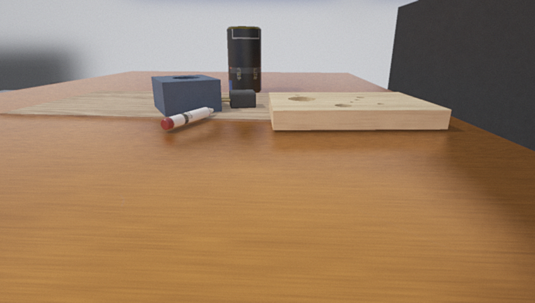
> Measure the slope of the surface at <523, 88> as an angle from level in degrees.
90
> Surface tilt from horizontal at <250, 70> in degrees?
90
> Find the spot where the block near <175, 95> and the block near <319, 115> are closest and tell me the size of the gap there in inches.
2.6
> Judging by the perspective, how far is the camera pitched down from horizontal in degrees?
19
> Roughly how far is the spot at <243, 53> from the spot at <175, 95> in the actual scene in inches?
8.8
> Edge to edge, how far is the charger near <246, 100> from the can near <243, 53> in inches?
4.8
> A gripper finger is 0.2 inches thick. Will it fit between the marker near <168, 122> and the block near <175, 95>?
yes
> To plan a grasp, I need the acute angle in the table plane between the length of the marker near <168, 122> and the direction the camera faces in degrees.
26
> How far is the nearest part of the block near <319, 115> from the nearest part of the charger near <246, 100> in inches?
0.7
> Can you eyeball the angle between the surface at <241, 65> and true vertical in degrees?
0
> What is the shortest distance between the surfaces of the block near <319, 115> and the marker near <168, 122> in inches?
2.9
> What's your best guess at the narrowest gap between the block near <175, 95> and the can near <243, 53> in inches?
4.6
